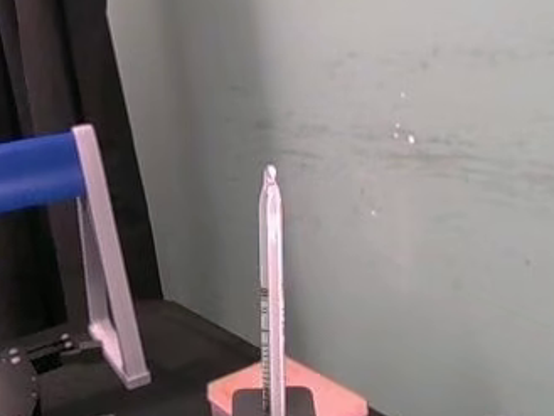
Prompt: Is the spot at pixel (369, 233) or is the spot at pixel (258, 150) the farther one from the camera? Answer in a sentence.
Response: Of the spot at pixel (369, 233) and the spot at pixel (258, 150), the one farther from the camera is the spot at pixel (258, 150).

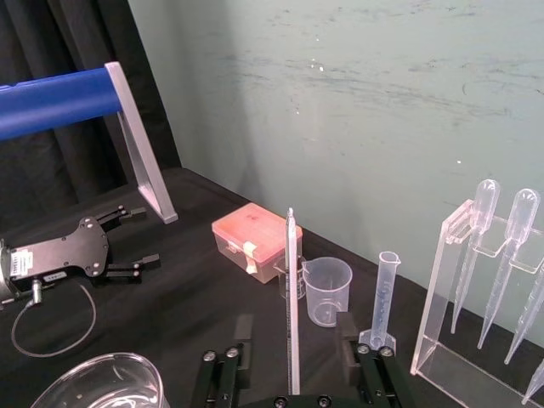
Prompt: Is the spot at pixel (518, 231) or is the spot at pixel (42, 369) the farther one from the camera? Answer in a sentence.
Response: Of the spot at pixel (518, 231) and the spot at pixel (42, 369), the one farther from the camera is the spot at pixel (42, 369).

